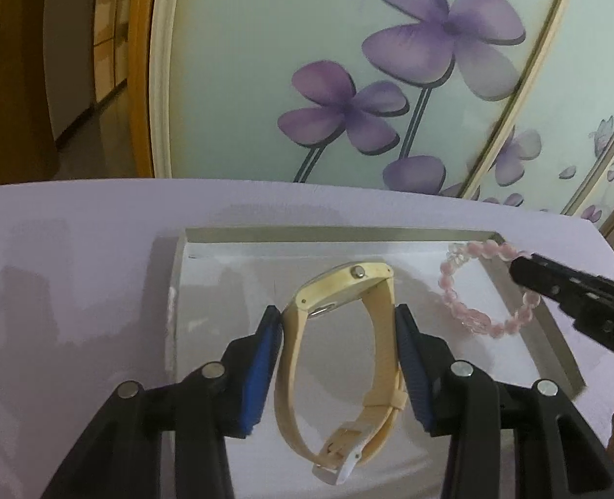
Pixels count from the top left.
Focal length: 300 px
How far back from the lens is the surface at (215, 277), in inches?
Somewhere near 8.0 inches.
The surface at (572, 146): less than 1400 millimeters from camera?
Yes.
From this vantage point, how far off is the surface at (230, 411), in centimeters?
About 6.6 centimeters from the camera.
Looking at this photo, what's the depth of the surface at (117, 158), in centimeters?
The surface at (117, 158) sits about 158.2 centimeters away.
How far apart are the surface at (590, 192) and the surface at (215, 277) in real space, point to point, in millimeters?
Approximately 1573 millimeters.
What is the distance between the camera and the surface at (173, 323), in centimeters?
About 15.4 centimeters from the camera.
